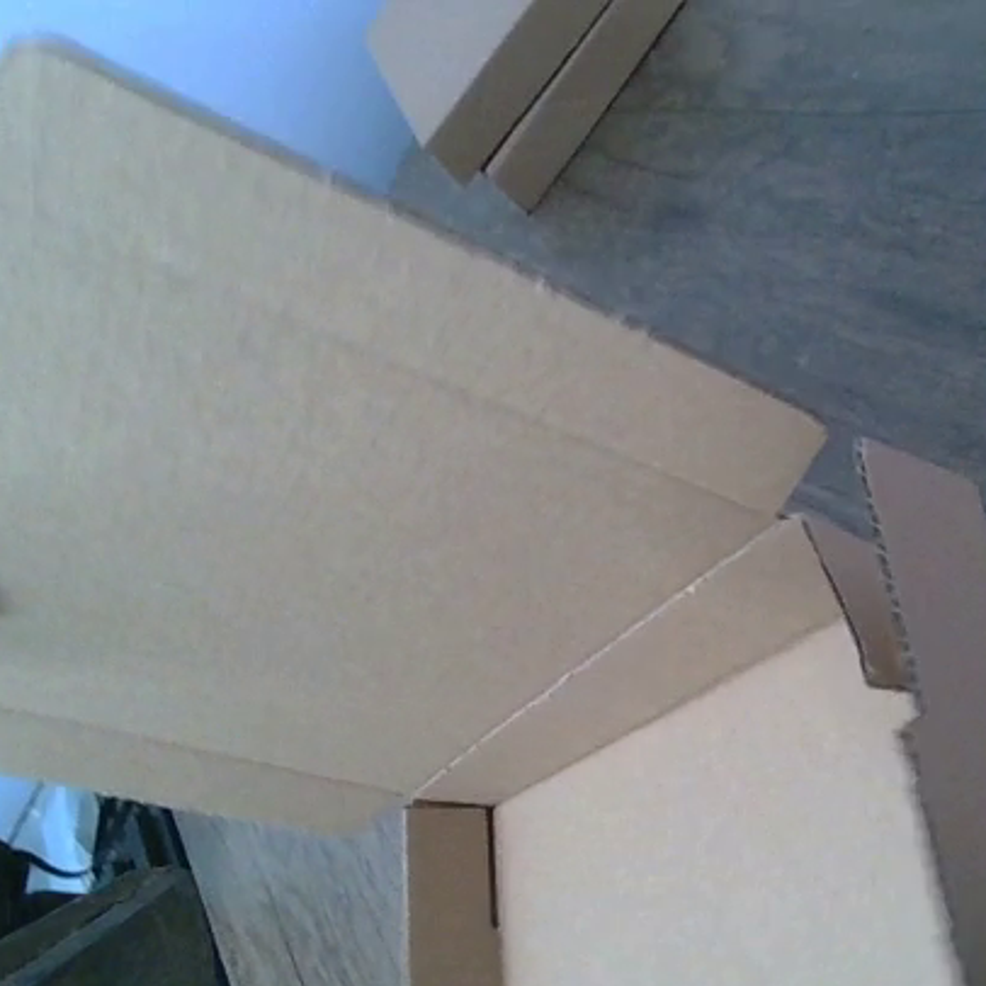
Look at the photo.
After a 60 mm push forward along its pointing axis, is the end effector still shy of the box located at (333, 528)? Yes or no? Answer: Yes.
Which way should I jog the tool to line it up with the box located at (333, 528), left or right? Answer: Left.
